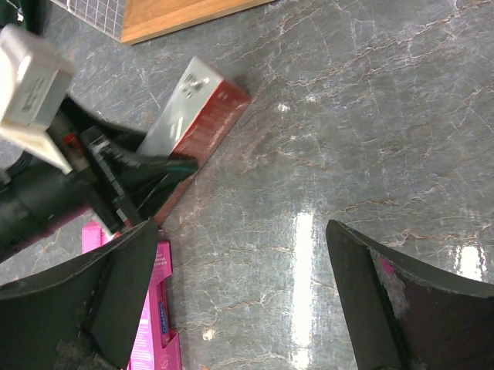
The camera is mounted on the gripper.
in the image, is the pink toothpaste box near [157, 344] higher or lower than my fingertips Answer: In the image, the pink toothpaste box near [157, 344] appears lower than the fingertips.
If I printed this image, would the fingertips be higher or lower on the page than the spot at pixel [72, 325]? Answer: In the image, the fingertips appear higher than the spot at pixel [72, 325].
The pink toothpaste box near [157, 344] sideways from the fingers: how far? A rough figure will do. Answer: Looks like 3 in to the left.
